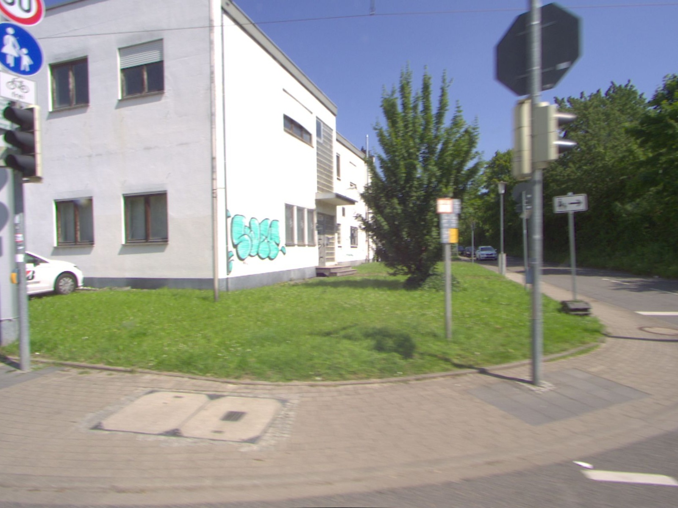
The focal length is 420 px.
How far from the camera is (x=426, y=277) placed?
1156cm

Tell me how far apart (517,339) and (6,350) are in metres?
7.37

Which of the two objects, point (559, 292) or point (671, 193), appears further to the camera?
point (671, 193)

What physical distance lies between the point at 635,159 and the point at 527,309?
2456 cm

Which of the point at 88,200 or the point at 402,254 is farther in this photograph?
the point at 88,200

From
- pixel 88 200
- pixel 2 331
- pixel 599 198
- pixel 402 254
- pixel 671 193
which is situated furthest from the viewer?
pixel 599 198

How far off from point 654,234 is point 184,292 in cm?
2629

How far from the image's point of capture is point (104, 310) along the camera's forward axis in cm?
793

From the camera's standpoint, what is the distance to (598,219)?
1238 inches

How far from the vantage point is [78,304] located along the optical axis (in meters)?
8.46

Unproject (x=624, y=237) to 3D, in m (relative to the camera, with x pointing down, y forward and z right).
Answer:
(-1.04, 28.06, 19.21)

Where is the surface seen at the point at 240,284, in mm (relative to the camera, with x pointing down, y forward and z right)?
(912, 12768, -3032)

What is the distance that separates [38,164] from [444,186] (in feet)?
28.2

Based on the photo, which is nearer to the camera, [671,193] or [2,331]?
[2,331]

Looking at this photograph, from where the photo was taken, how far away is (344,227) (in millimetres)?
27190

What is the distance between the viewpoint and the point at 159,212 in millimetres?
12827

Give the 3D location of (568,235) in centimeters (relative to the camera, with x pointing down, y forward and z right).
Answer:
(-163, 3828, 2109)

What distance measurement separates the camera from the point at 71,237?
14.0 meters

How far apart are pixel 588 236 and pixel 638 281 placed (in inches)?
628

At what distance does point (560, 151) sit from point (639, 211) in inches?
1088

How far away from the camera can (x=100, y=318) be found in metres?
7.34

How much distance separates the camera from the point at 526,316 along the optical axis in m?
8.05

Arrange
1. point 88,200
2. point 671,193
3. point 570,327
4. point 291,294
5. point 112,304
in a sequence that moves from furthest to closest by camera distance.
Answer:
point 671,193 > point 88,200 > point 291,294 > point 112,304 > point 570,327
